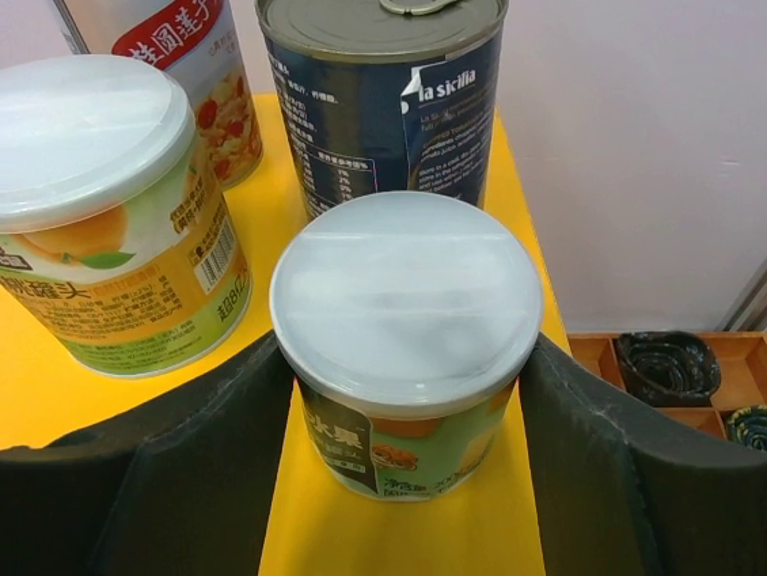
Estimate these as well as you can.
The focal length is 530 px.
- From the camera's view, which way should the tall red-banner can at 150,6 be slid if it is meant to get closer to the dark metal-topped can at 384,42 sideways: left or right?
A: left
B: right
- B
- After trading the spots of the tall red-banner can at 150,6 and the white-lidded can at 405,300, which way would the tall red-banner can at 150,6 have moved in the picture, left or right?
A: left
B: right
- B
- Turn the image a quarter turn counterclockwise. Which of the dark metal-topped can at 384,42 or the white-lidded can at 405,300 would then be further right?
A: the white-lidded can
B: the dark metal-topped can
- A
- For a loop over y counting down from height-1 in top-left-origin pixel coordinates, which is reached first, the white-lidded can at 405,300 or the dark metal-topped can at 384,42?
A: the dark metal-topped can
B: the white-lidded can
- B
